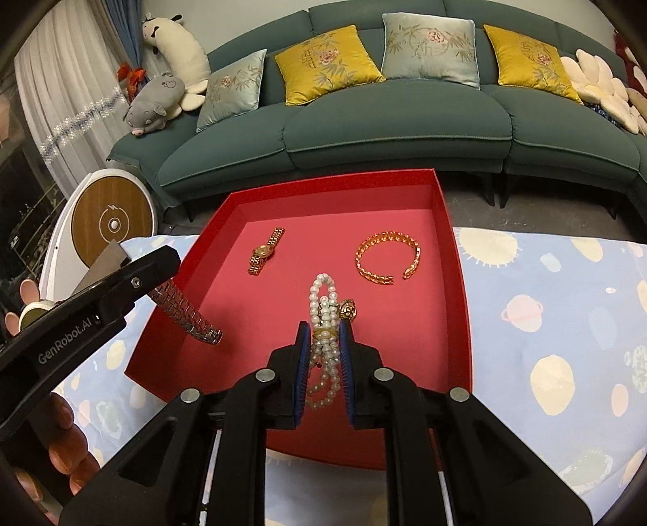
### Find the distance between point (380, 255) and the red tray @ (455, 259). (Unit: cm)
~8.3 centimetres.

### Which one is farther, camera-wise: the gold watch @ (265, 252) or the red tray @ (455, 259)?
The gold watch.

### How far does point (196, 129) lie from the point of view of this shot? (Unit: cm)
~106.5 centimetres.

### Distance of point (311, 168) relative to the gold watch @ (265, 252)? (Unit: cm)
~58.9 centimetres.

